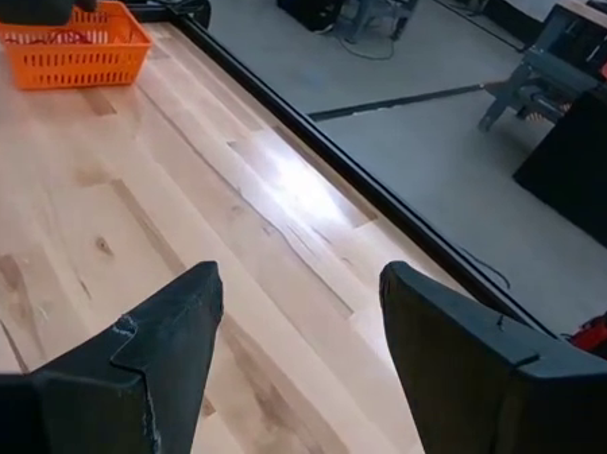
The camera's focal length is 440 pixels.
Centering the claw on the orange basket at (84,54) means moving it 0.20 m to the left and 0.05 m up.
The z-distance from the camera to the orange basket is 0.45 m.
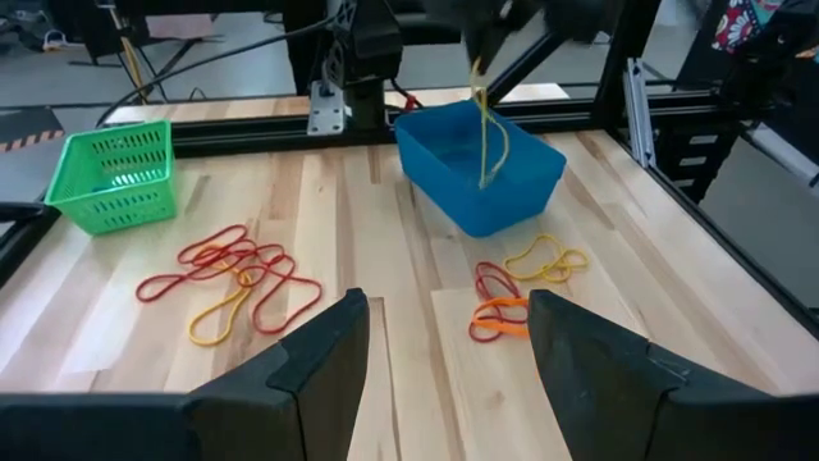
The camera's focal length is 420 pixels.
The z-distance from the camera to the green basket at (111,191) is 0.41 m.
